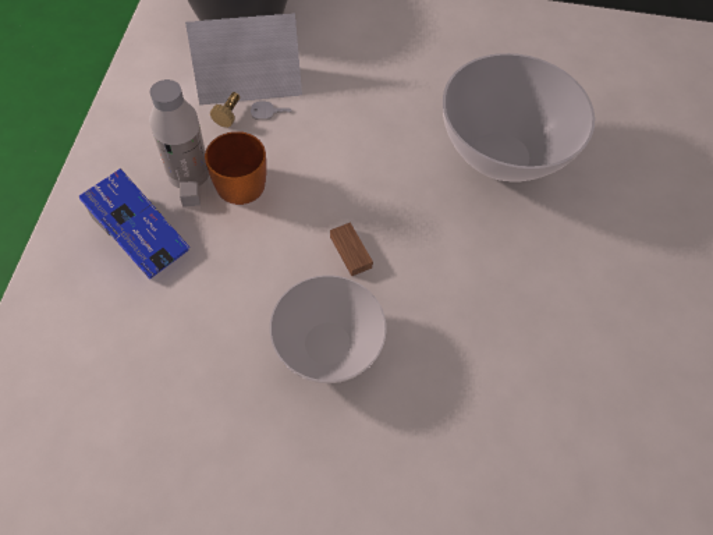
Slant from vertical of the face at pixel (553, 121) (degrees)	34
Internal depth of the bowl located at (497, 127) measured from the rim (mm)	79
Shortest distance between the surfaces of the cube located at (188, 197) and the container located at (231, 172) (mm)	15
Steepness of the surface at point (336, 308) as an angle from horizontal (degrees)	42
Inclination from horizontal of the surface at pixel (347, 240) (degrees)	1
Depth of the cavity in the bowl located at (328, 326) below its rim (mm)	41
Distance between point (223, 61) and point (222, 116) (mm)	68
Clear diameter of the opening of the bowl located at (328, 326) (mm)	106
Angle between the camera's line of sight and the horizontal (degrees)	60
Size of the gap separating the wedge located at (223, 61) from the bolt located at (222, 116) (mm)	7
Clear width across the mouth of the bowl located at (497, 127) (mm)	159
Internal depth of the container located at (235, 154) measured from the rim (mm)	49
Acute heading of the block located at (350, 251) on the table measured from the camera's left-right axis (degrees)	64
